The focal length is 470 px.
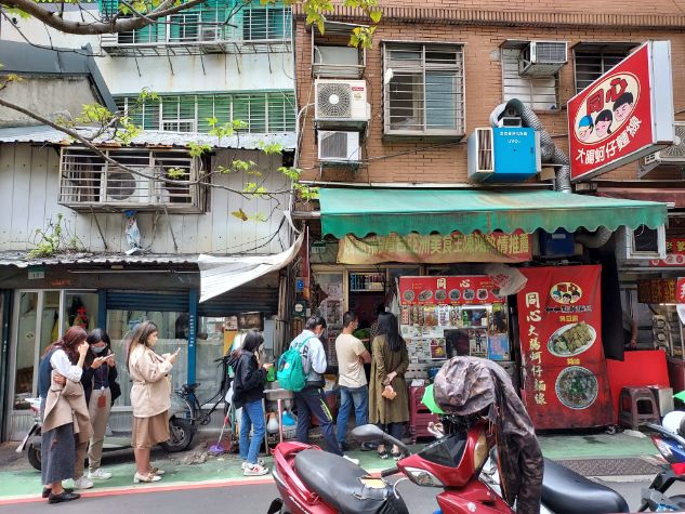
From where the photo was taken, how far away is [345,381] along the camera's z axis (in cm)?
676

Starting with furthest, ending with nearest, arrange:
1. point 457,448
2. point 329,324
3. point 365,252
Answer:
point 329,324
point 365,252
point 457,448

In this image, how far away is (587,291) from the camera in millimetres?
7637

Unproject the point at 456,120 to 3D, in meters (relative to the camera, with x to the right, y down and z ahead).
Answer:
(2.06, -2.48, 8.52)

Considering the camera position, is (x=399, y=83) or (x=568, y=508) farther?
(x=399, y=83)

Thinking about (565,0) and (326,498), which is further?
(565,0)

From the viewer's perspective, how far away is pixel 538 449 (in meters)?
2.58

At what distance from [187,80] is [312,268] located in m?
7.85

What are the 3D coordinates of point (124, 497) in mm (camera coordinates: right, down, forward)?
(-2449, 2705, 5285)

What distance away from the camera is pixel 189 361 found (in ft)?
27.5

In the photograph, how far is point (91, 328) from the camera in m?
8.50

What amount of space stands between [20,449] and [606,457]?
765 cm

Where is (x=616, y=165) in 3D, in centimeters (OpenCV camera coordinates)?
(415, -139, 711)

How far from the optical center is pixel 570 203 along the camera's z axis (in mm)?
6562

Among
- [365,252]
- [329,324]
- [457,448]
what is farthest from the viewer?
[329,324]

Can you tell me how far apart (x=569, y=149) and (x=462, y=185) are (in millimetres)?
1977

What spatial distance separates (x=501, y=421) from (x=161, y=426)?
4.72 m

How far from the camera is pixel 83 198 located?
8.48m

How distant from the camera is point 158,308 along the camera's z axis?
8.55 meters

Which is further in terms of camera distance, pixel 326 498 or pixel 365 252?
pixel 365 252

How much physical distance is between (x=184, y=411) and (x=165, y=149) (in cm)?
450

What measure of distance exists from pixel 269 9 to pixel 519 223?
1034cm

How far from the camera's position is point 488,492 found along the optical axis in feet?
8.50
